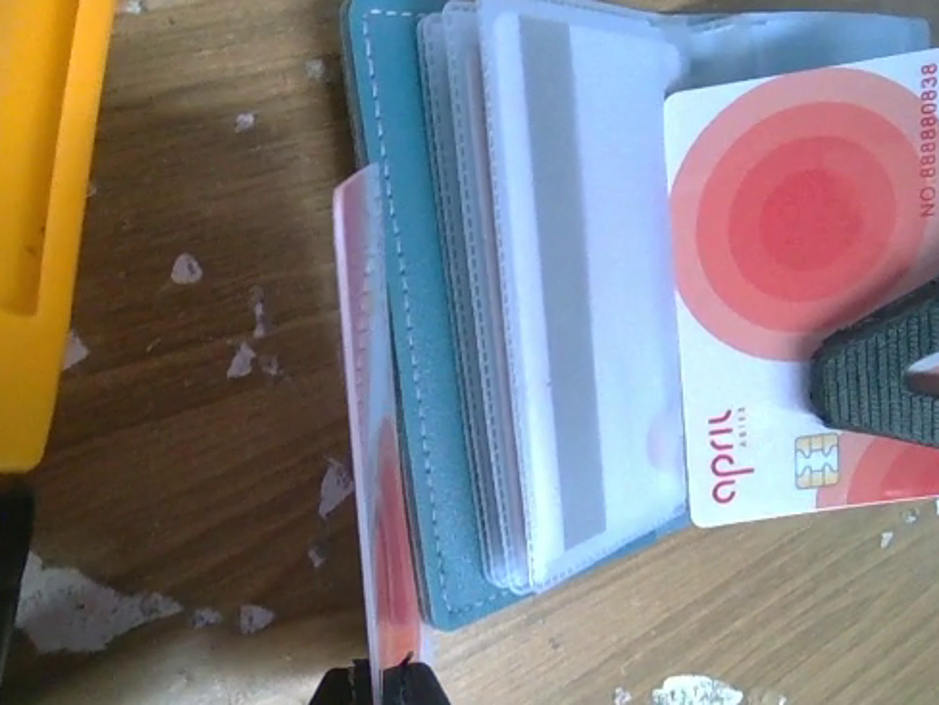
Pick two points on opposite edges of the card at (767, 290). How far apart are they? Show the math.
Physical size ≈ 4.9 cm
Endpoints: (675, 297), (929, 280)
Size in pixels = √((929 - 675)² + (297 - 280)²) = 255 px
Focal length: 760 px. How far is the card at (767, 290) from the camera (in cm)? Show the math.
Distance from the camera = focal length × physical size / size in pixels = 760 × 4.9 / 255 = 14.6 cm
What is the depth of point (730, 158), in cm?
14.0
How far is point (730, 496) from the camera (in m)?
0.153
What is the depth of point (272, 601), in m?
0.124
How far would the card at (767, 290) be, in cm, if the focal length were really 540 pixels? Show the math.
Distance from the camera = focal length × physical size / size in pixels = 540 × 4.9 / 255 = 10.4 cm
